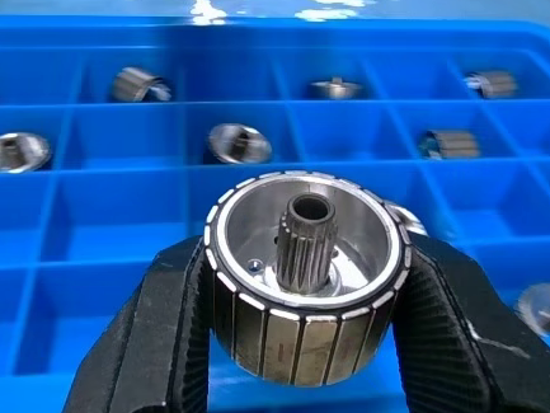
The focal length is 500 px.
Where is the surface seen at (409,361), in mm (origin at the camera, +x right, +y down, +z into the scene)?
(22, 26, 86)

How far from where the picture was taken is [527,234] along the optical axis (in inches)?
9.14

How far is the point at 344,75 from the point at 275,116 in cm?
6.6

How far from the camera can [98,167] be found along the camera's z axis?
0.789 ft

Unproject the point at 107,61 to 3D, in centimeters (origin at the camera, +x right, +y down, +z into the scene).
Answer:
(-9.0, -7.8, 26.3)

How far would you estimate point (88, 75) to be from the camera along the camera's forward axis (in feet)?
0.863

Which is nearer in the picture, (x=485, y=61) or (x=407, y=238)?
(x=407, y=238)

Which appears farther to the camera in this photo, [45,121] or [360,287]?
[45,121]

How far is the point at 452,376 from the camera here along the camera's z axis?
7.0 centimetres

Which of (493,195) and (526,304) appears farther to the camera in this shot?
(493,195)

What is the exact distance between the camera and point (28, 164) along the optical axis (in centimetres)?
21.7

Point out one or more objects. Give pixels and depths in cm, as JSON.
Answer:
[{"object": "metal rollers", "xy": [304, 271], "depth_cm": 8.3}]

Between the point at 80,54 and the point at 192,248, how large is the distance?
8.32 inches

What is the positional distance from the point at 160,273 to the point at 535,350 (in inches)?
2.11

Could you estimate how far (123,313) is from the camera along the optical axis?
0.071 meters

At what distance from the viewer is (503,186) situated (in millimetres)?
246

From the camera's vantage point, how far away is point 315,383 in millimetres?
87

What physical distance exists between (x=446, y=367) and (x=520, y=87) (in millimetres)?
275
